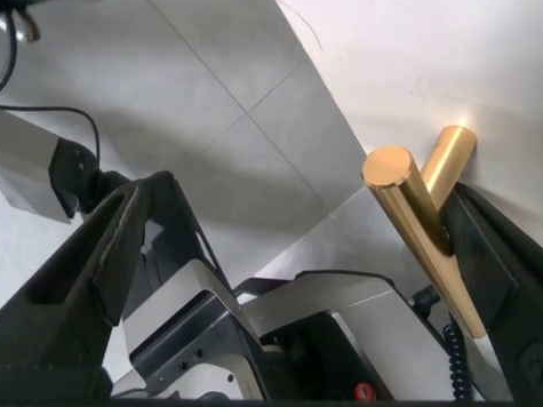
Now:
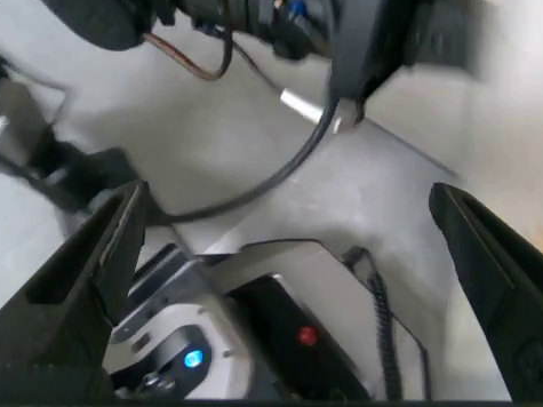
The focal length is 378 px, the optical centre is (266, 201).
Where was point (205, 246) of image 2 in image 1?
[254, 270]
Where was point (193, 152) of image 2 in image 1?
[232, 187]
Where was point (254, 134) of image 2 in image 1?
[296, 164]
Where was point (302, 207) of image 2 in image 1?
[360, 236]
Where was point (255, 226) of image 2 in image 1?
[310, 254]
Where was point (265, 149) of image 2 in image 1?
[312, 178]
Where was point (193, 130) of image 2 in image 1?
[228, 167]
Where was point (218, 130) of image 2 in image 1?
[255, 164]
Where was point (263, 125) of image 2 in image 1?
[305, 154]
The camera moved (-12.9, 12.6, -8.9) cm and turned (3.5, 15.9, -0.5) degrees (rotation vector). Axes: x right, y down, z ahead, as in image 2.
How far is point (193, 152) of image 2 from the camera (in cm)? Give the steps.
In image 1: (232, 187)
Lens distortion: small
Without the rotation = (232, 187) rotated by (-3.5, -15.9, 0.5) degrees = (121, 209)
Shift in x = 121 - 193 = -72 px
Pixels from centre = 121 - 266 = -145 px
Depth = (focal length * move right - pixels from centre * move ahead) / shift = (378 * (-12.9) - (-145) * (-8.9)) / (-72) = (-4876.2 - 1290.5) / (-72) = -6166.7 / (-72) = 85.6 cm
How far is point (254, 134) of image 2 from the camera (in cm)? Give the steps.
In image 1: (296, 164)
Lens distortion: small
Without the rotation = (296, 164) rotated by (-3.5, -15.9, 0.5) degrees = (190, 187)
Shift in x = 190 - 254 = -64 px
Pixels from centre = 190 - 266 = -76 px
Depth = (focal length * move right - pixels from centre * move ahead) / shift = (378 * (-12.9) - (-76) * (-8.9)) / (-64) = (-4876.2 - 676.4) / (-64) = -5552.6 / (-64) = 86.8 cm
